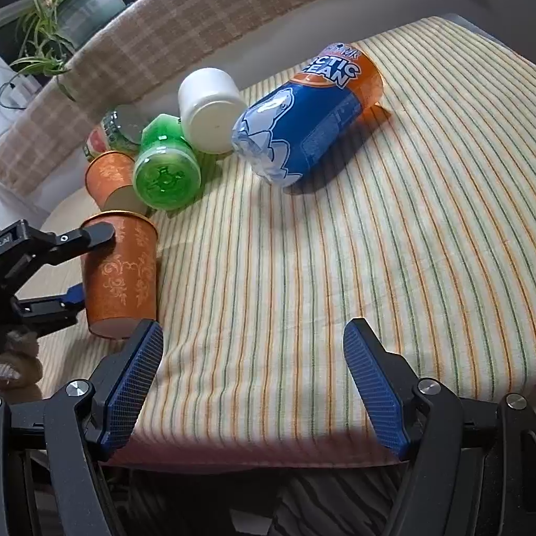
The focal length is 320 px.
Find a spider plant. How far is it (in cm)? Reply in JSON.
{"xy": [45, 50], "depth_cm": 35.6}
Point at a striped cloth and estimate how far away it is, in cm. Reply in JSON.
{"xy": [476, 218], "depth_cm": 15.4}
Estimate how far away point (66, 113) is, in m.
0.466
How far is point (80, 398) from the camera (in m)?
0.068
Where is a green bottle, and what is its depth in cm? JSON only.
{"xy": [168, 175], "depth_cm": 28.6}
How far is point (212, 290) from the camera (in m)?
0.230
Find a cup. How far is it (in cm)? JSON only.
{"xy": [118, 275], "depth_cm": 21.5}
